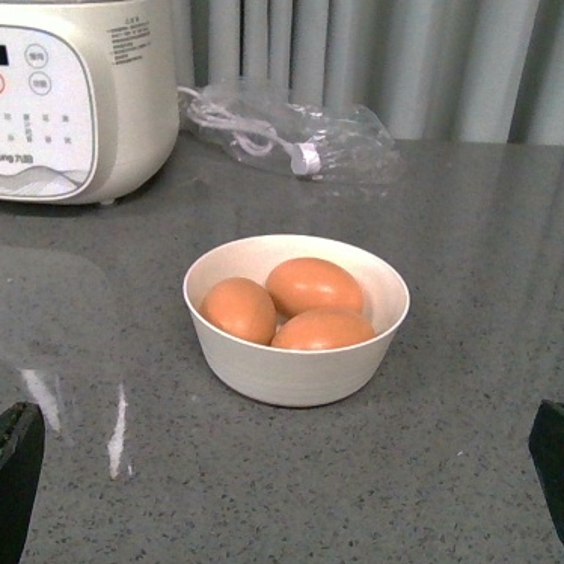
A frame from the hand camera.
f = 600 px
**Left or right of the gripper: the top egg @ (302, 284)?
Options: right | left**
right

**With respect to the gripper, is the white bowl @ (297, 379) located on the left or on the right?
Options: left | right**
right

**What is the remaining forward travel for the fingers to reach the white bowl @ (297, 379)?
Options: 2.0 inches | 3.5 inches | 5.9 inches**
5.9 inches

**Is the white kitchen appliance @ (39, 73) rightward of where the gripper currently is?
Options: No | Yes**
No

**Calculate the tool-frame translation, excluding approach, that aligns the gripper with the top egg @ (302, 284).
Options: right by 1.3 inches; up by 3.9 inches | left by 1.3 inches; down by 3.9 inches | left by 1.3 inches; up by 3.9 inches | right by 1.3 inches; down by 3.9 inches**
right by 1.3 inches; down by 3.9 inches

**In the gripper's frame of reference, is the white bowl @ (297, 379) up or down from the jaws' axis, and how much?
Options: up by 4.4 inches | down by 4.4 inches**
down by 4.4 inches

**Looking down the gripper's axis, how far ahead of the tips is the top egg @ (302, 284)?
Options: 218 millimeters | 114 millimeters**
218 millimeters

